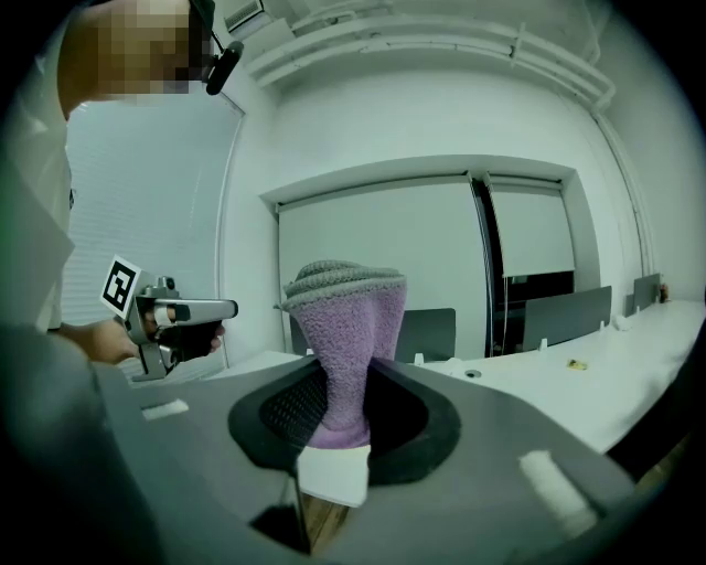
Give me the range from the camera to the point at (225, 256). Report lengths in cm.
Around 76.2 centimetres.
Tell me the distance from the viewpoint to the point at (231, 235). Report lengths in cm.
Somewhere near 79.2 centimetres.
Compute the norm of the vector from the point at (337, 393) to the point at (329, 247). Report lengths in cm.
Somewhere around 95.5 centimetres.
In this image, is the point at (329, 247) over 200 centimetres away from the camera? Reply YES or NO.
NO
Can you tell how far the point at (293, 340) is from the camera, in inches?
Somewhere near 33.4 inches.
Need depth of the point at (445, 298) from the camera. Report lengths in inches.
It's about 32.7 inches away.
